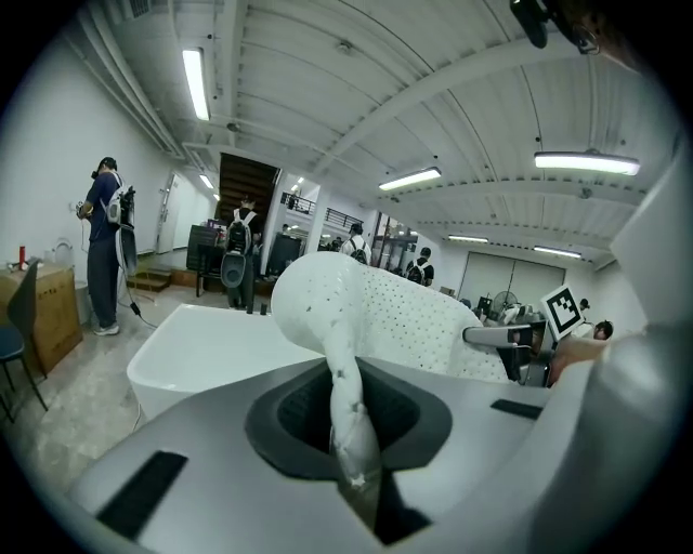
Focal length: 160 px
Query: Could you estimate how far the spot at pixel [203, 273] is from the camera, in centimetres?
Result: ~226.4 cm
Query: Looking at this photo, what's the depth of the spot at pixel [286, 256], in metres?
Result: ~3.393 m
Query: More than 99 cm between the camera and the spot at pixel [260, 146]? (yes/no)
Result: yes
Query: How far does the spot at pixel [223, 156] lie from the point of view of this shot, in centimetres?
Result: ~243.2 cm
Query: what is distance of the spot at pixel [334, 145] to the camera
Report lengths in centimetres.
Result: ~224.1 cm
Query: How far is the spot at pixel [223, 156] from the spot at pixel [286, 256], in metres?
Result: ~2.576 m
